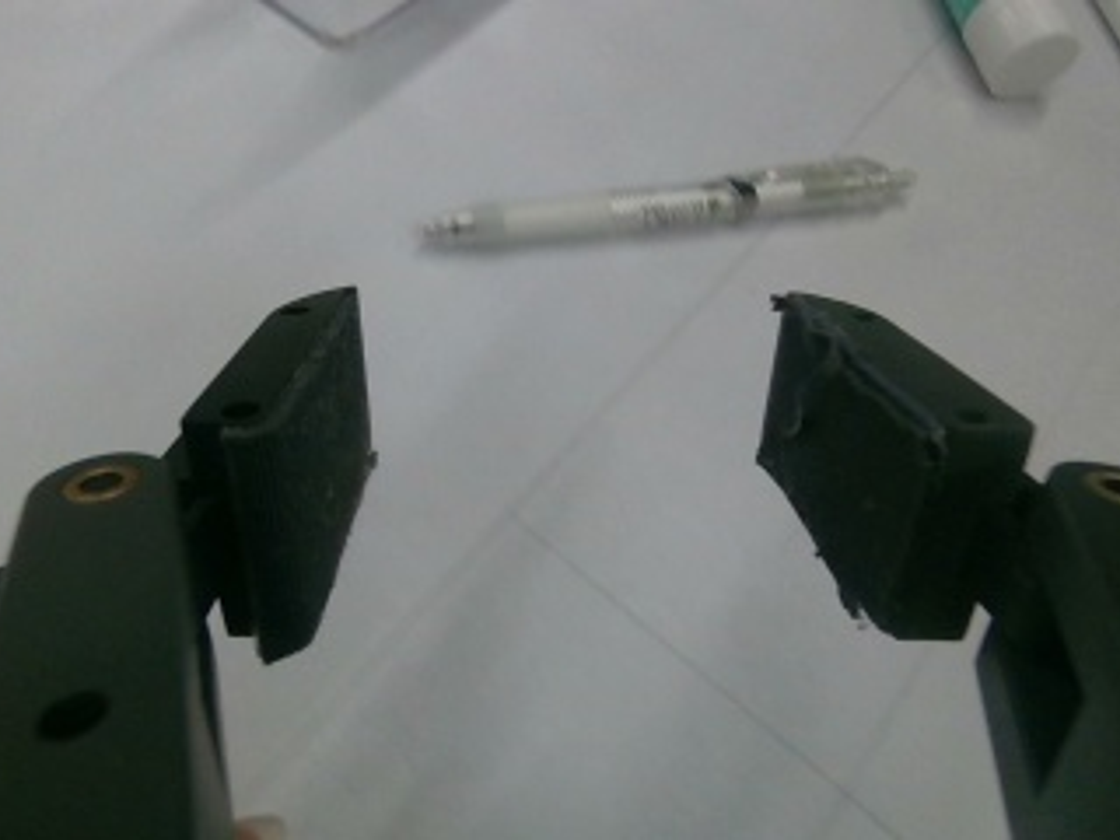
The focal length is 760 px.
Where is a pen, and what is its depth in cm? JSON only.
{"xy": [848, 183], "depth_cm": 22.3}
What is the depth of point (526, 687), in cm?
16.3
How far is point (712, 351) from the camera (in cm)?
20.2
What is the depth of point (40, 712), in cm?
5.3
